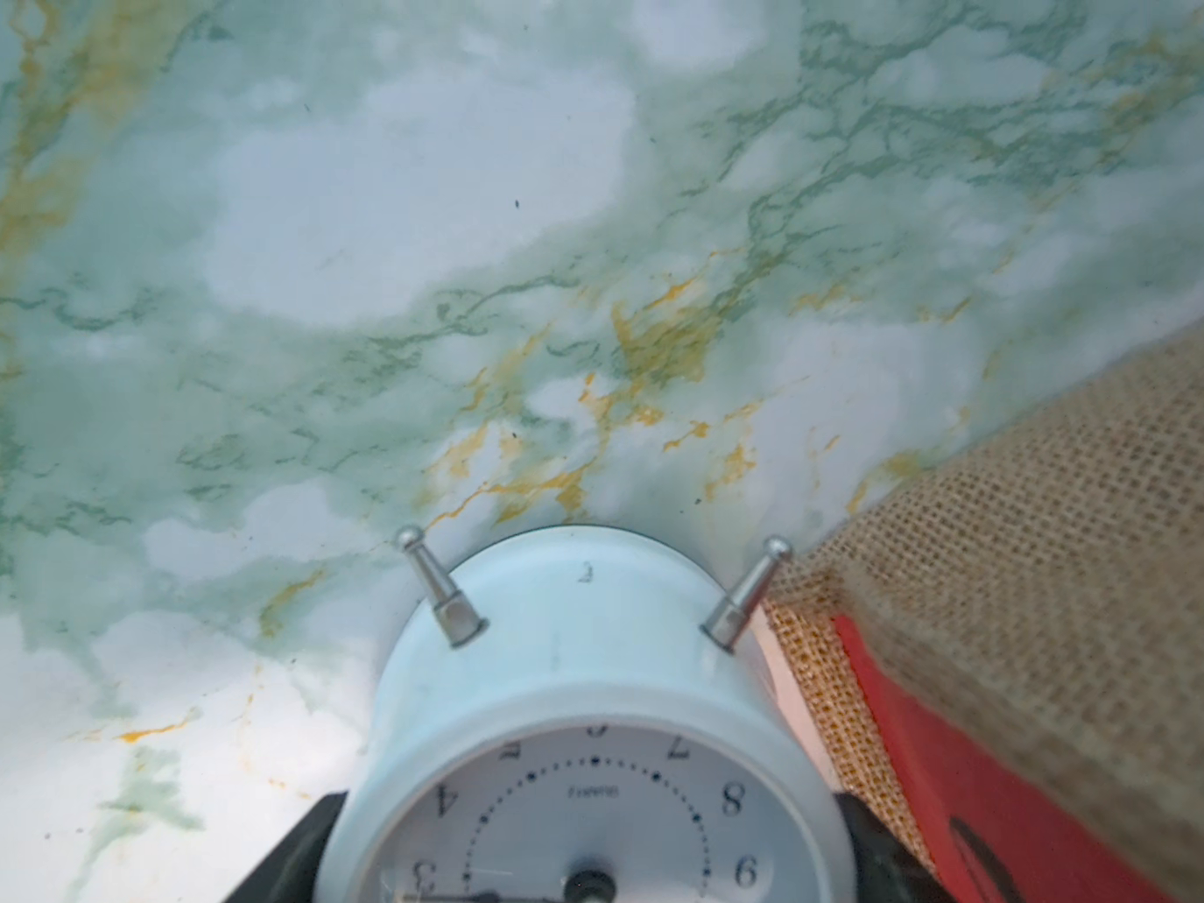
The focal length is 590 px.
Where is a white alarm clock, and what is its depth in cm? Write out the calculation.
Location: (587, 873)
Edge pixels: (355, 788), (828, 788)
Size in the image = 828 - 355 = 473 px
Actual size ≈ 6.5 cm
Depth = focal length × actual size / size in the image = 590 × 6.5 / 473 = 8.1 cm
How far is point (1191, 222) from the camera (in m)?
0.127
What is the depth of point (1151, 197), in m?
0.126
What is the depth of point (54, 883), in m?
0.125
